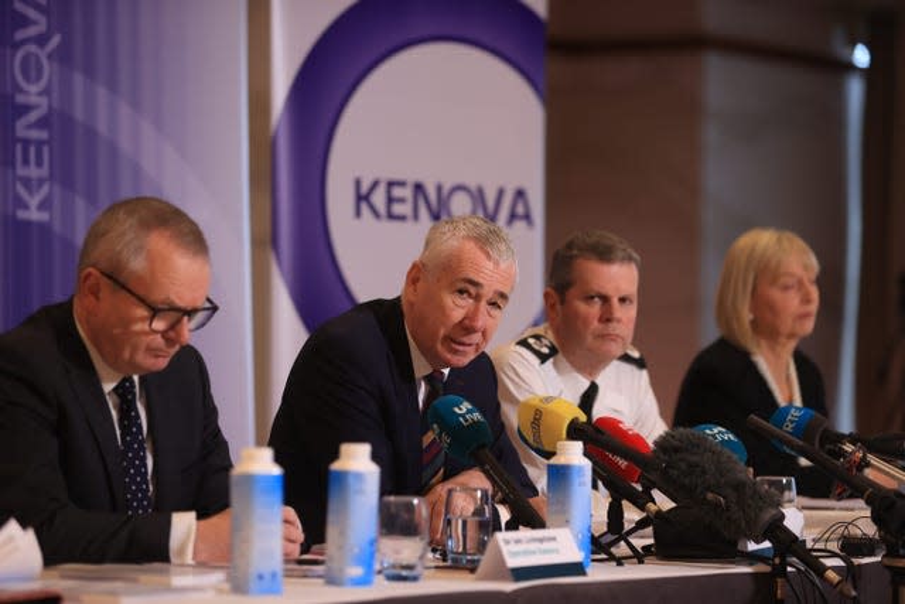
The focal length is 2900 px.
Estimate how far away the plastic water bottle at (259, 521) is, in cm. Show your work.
Edges: (256, 447), (255, 595)
True size ≈ 22.6 cm
Size in pixels = √((256 - 255)² + (595 - 447)²) = 148 px
Depth = focal length · true size / size in pixels = 2900 · 22.6 / 148 = 442.8 cm
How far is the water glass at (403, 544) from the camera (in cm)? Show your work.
Edges: (403, 496), (403, 581)
True size ≈ 14.3 cm
Size in pixels = 581 - 496 = 85 px
Depth = focal length · true size / size in pixels = 2900 · 14.3 / 85 = 487.9 cm
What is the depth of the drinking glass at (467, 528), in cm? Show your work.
Edges: (474, 488), (467, 569)
True size ≈ 15.2 cm
Size in pixels = √((474 - 467)² + (569 - 488)²) = 81 px
Depth = focal length · true size / size in pixels = 2900 · 15.2 / 81 = 544.2 cm
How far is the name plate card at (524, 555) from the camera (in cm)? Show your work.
Edges: (474, 575), (586, 570)
True size ≈ 19.2 cm
Size in pixels = √((586 - 474)² + (575 - 570)²) = 112 px
Depth = focal length · true size / size in pixels = 2900 · 19.2 / 112 = 497.1 cm
